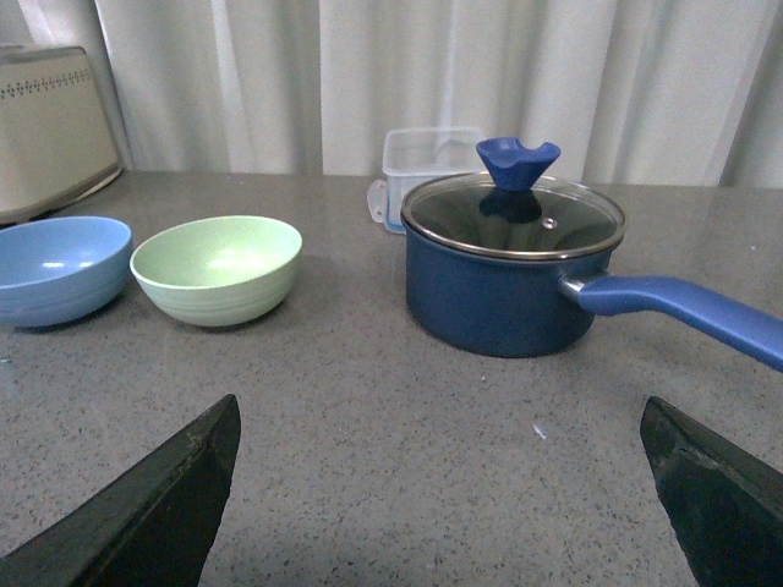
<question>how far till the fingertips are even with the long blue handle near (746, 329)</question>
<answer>11.3 cm</answer>
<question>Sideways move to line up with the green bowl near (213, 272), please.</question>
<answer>17.0 cm left</answer>
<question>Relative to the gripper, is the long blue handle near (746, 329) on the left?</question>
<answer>no</answer>
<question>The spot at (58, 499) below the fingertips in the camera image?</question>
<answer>yes</answer>
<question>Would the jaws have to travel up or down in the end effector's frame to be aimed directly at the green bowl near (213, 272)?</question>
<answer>down</answer>
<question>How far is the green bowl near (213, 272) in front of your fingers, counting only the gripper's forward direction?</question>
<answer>31.6 cm</answer>
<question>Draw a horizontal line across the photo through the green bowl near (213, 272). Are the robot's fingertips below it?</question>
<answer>yes</answer>
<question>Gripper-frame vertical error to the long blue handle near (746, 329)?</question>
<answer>5.6 cm down</answer>
